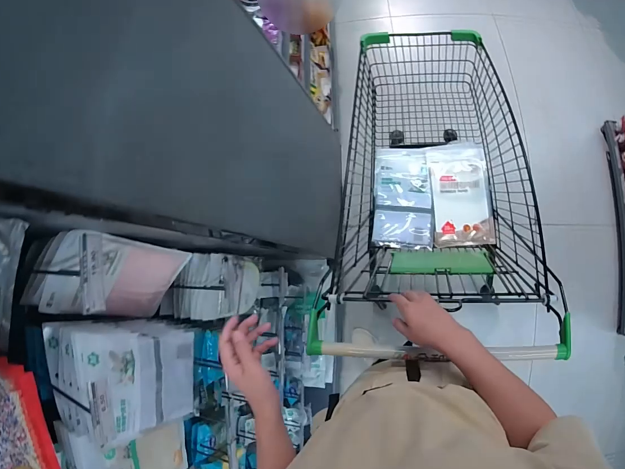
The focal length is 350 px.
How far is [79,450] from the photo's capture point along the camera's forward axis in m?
0.410

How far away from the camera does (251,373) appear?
47.3cm

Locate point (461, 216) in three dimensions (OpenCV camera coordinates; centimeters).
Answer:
(47.6, -6.3, 102.9)

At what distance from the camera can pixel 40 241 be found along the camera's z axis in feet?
1.646

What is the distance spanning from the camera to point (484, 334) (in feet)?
4.837

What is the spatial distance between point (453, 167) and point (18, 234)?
1.128 metres

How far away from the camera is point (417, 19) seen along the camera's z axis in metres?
1.719

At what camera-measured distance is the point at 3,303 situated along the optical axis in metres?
0.301

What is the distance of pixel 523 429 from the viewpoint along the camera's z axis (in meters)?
0.353

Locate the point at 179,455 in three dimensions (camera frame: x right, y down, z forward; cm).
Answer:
(-30.5, 50.6, 63.1)

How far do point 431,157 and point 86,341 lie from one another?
1.067m

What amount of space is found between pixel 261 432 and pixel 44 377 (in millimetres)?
435

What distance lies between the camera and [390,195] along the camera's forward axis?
109.3 centimetres

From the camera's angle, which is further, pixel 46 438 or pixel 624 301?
pixel 624 301

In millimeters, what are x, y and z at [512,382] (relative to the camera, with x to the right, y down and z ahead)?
(285, 203, 396)

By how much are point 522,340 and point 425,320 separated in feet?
4.034

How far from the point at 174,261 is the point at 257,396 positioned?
365mm

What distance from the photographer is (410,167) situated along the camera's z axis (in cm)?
109.6

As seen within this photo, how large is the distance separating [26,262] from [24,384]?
35.1cm
